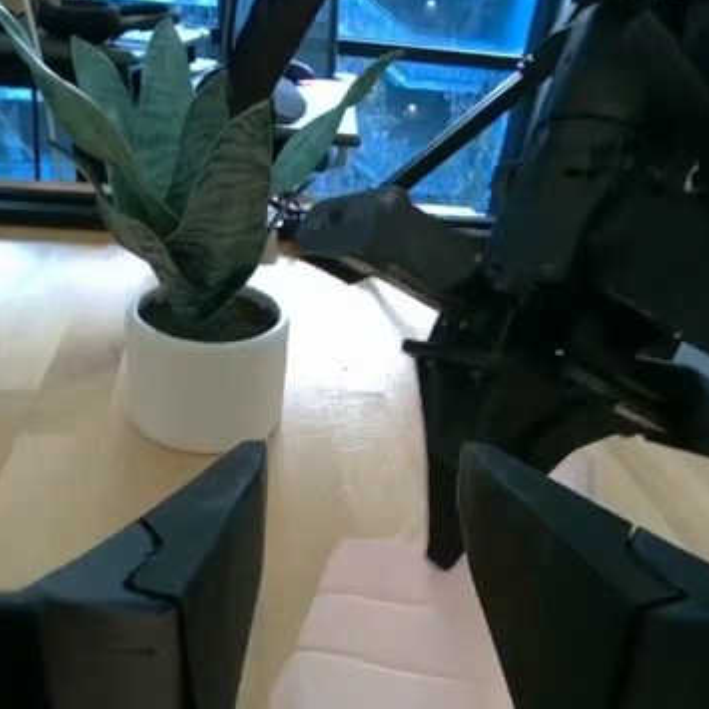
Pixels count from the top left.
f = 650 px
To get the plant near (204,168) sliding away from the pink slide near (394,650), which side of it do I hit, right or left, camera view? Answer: right
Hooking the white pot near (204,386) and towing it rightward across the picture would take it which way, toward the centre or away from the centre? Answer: toward the centre
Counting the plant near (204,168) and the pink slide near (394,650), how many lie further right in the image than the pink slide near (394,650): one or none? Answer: none
